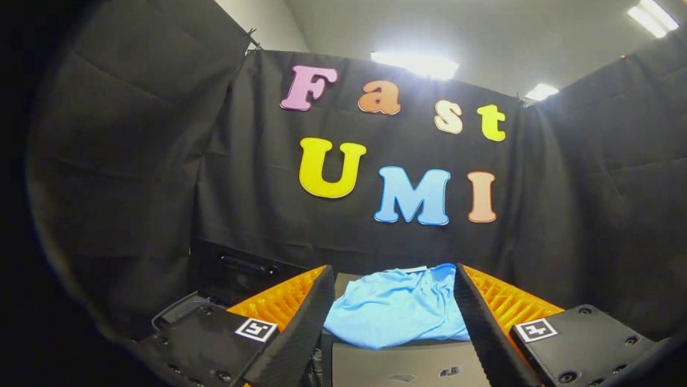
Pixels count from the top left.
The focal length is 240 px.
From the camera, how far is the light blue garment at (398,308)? around 14.7 in
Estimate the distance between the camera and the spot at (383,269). around 42.2 in
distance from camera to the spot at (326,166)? around 46.8 in
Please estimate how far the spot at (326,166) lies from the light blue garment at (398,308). around 35.9 in
